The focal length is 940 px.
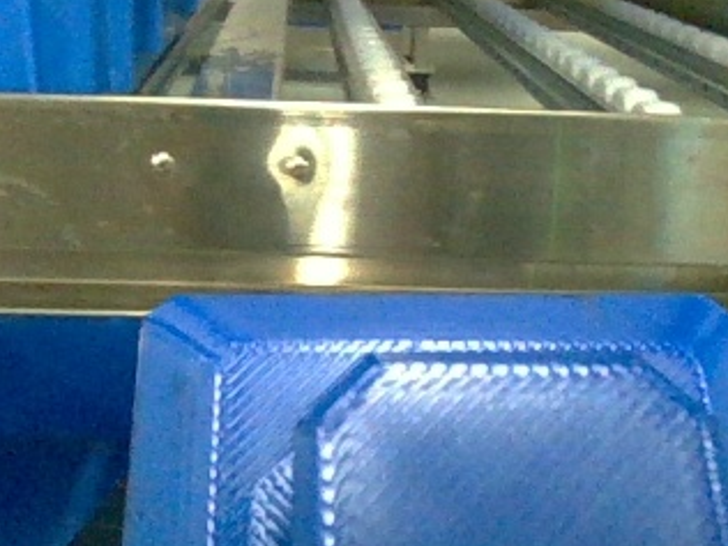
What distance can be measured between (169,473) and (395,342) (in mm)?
18

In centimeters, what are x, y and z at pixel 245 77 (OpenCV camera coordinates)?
(-5.8, -9.4, 44.7)

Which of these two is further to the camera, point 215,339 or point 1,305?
point 1,305

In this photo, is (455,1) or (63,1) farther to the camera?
(455,1)

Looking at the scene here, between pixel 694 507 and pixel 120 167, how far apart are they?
0.34 meters

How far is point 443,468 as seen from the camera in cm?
6.4

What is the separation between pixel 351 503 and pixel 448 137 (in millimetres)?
327

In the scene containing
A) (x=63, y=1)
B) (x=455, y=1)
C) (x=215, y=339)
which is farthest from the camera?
(x=455, y=1)

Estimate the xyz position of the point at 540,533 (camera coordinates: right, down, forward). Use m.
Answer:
(0.012, 0.018, 0.063)

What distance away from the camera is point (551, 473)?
6.4 centimetres

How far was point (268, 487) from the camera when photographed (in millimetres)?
63

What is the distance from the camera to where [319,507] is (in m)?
0.06

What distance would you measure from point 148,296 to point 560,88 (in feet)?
1.34

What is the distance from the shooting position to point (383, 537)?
0.06 metres

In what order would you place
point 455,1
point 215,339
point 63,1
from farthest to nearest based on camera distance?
point 455,1 > point 63,1 > point 215,339

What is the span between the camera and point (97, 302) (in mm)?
395

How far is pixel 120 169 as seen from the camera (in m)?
0.37

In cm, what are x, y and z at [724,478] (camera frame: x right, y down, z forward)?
(2.4, 1.4, 6.5)

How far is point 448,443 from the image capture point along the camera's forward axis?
2.53 inches

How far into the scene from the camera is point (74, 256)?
0.39 metres
